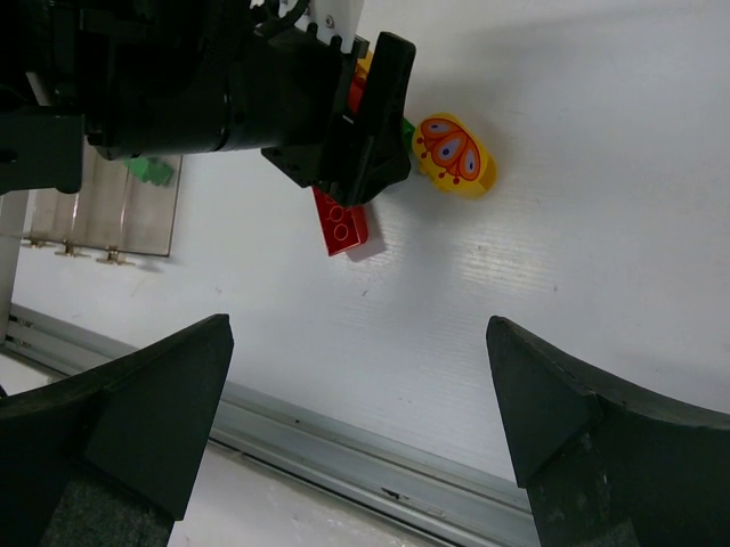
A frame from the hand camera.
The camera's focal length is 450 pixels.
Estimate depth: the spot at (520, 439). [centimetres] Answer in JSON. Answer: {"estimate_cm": 11.5}
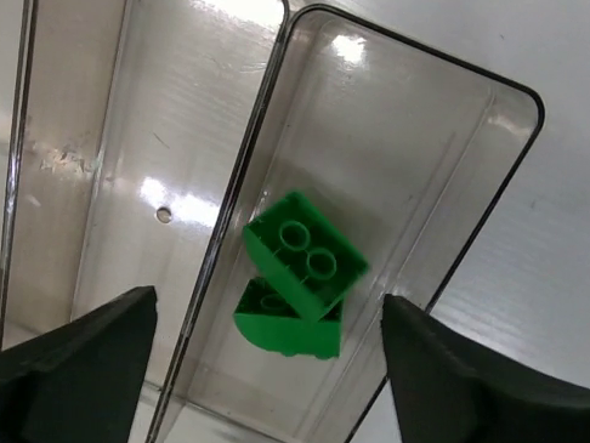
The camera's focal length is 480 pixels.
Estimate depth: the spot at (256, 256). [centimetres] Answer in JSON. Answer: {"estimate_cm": 19.9}
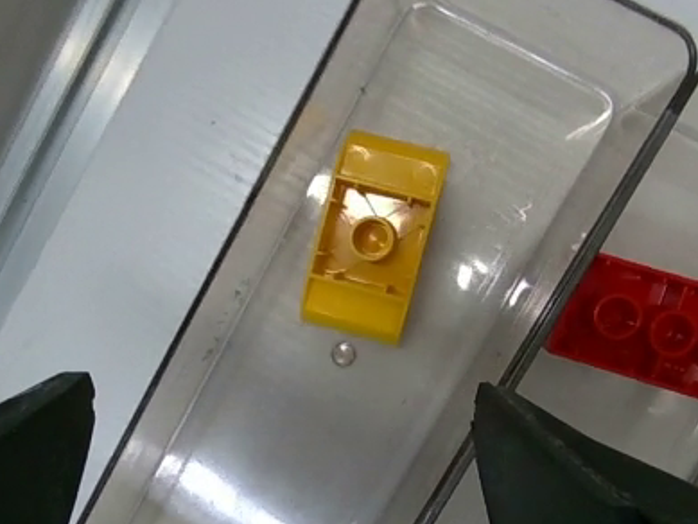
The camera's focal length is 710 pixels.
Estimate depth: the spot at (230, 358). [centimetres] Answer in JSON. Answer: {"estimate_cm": 23.6}
